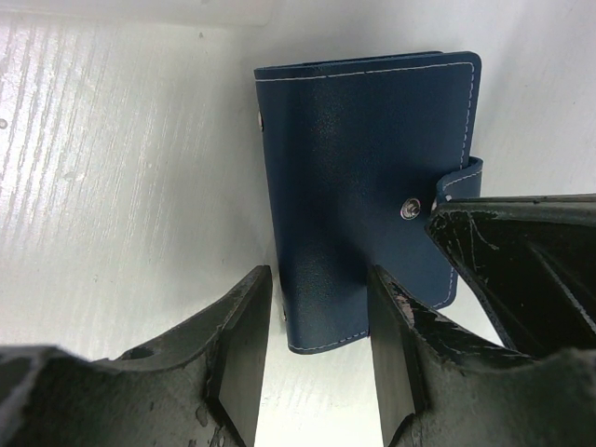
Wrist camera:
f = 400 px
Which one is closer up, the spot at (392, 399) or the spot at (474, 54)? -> spot at (392, 399)
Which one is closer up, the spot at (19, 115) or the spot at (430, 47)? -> spot at (19, 115)
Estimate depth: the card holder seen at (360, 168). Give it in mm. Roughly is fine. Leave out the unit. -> 132
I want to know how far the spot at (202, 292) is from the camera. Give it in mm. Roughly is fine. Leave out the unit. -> 148
